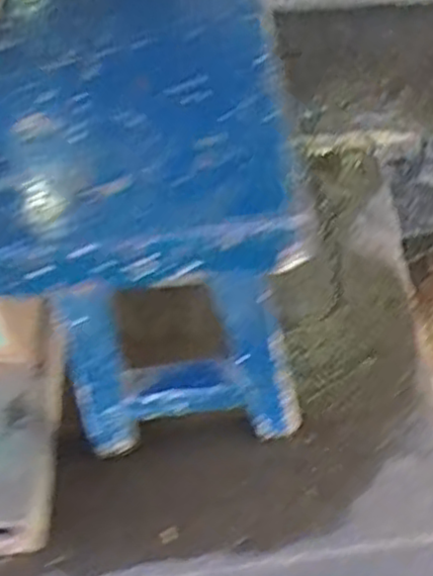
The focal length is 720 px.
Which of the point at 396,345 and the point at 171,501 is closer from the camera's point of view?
the point at 171,501

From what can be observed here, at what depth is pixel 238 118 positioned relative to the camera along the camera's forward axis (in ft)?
1.661

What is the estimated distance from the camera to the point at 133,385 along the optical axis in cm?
75.7

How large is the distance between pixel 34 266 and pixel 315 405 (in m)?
0.492

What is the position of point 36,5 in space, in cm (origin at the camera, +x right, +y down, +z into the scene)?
(-14.6, -23.1, 61.9)

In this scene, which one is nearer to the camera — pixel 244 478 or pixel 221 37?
pixel 221 37

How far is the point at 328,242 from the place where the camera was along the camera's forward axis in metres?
1.042

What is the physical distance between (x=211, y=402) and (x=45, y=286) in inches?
13.43

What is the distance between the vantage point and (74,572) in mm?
733

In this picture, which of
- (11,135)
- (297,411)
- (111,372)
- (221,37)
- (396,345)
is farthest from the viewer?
(396,345)

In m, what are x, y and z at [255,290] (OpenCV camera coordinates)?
(0.036, 0.003, 0.658)

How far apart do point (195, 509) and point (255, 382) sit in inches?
6.20

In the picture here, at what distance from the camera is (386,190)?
3.754 feet

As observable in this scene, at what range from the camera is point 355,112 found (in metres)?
1.270

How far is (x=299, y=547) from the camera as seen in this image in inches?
29.00

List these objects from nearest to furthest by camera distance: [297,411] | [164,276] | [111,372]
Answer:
[164,276] < [111,372] < [297,411]

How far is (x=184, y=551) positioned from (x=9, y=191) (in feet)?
1.457

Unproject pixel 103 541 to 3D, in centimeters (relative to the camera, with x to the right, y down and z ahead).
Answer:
(-12.0, 27.0, 75.5)

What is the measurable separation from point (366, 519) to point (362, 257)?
0.405 meters

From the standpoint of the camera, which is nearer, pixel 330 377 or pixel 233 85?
pixel 233 85

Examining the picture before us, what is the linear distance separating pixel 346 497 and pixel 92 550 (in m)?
0.279

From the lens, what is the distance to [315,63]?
141.8cm

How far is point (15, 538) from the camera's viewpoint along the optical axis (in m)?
0.711
